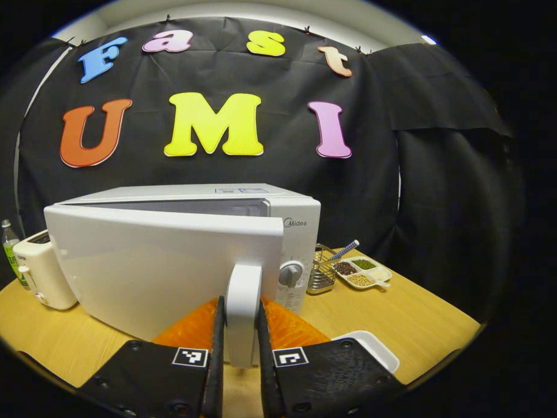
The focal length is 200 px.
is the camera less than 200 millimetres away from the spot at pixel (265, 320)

yep

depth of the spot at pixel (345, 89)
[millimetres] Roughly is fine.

728

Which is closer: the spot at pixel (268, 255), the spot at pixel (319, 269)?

spot at pixel (268, 255)

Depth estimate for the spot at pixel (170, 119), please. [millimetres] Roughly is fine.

522

